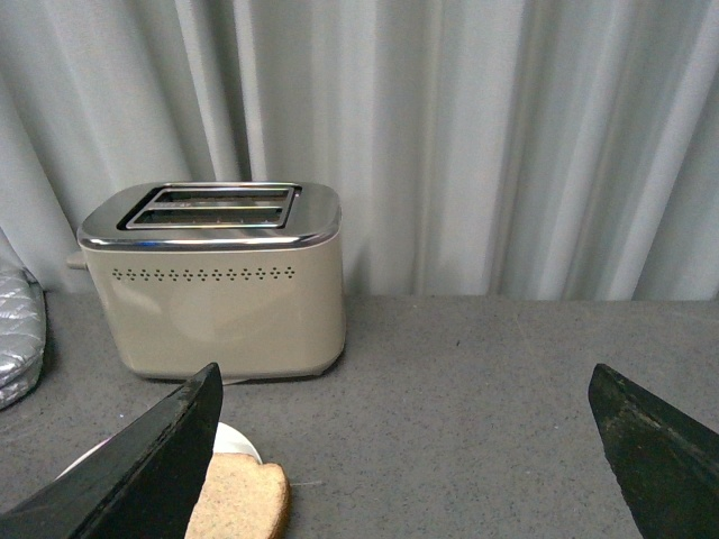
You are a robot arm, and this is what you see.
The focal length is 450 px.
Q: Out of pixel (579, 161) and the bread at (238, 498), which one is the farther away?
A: Pixel (579, 161).
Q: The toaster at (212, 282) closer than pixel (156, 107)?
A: Yes.
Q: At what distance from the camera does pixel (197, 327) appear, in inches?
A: 17.3 inches.
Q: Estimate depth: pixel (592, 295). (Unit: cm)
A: 66.7 centimetres.
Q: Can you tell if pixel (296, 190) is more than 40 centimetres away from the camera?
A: Yes.
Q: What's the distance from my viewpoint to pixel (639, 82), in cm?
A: 51.8 centimetres.
